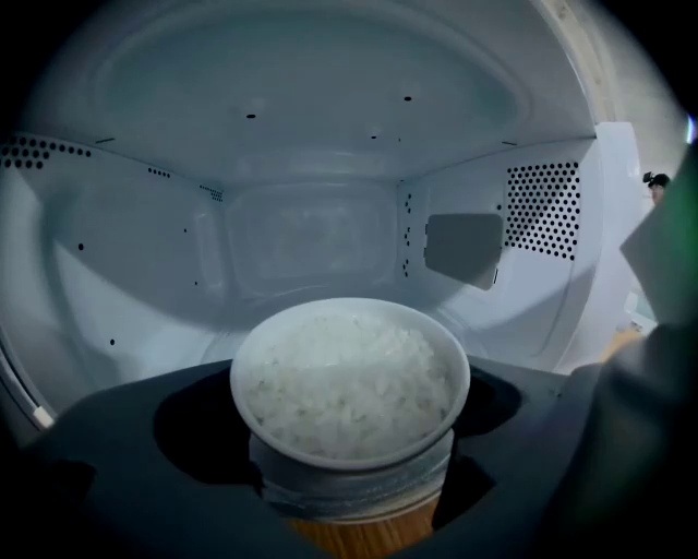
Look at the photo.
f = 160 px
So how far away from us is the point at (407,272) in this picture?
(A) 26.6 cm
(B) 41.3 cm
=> A
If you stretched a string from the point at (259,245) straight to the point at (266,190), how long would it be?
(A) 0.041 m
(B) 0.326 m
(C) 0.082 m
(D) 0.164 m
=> C
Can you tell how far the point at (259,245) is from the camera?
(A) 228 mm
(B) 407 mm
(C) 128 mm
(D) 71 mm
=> A
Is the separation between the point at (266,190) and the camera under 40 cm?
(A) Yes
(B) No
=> A
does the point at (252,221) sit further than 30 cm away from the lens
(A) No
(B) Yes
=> A
